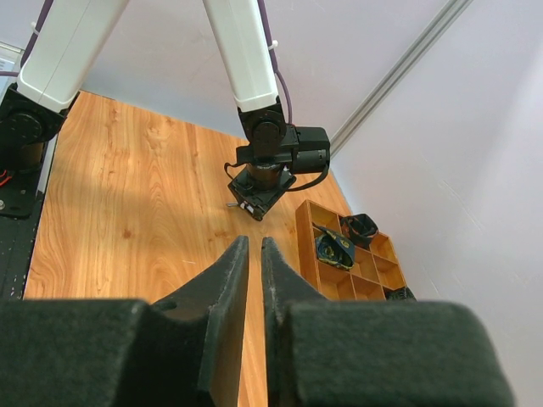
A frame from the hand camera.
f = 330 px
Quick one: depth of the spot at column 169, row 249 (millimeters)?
534 millimeters
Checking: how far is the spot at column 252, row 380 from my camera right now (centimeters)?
46.5 centimeters
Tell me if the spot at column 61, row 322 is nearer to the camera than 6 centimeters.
Yes
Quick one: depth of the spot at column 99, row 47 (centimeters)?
37.0 centimeters
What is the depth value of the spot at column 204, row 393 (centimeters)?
6.5 centimeters
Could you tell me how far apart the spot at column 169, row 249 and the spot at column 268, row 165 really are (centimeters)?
21.2 centimeters
